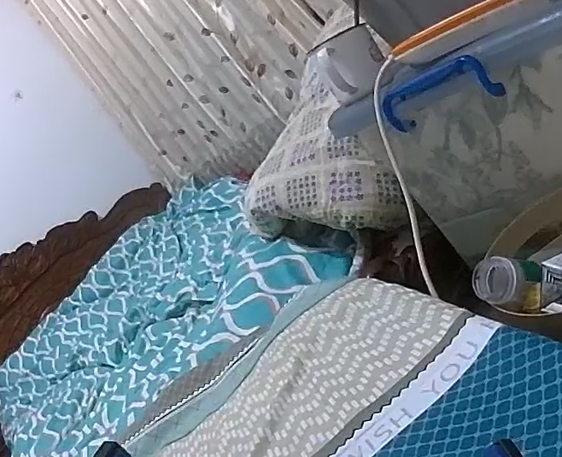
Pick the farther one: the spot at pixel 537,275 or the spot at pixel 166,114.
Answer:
The spot at pixel 166,114
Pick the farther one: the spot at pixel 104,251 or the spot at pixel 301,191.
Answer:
The spot at pixel 104,251
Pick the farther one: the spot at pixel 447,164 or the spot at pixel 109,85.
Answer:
The spot at pixel 109,85
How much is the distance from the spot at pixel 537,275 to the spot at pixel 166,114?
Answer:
217.7 centimetres
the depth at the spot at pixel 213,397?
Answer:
69.9 centimetres
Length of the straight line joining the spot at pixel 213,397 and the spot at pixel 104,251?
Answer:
192.9 centimetres
